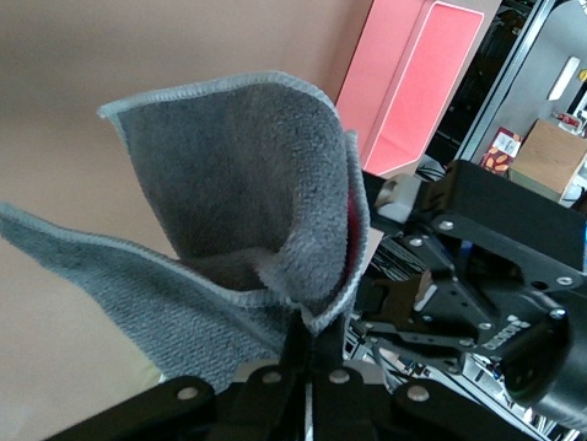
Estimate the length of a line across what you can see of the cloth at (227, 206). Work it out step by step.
Real span ≈ 11.3 cm
Opposite edges: (109, 315), (334, 109)
Span in the image = √((334 − 109)² + (315 − 109)²) = 305 px
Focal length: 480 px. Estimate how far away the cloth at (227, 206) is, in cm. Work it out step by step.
Depth = focal length × real span ÷ span in the image = 480 × 11.3 ÷ 305 = 17.8 cm
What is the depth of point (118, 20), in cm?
43.3
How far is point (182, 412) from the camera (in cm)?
10.3
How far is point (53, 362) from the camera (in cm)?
62.3
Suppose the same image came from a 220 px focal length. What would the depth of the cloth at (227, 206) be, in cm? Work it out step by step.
Depth = focal length × real span ÷ span in the image = 220 × 11.3 ÷ 305 = 8.2 cm
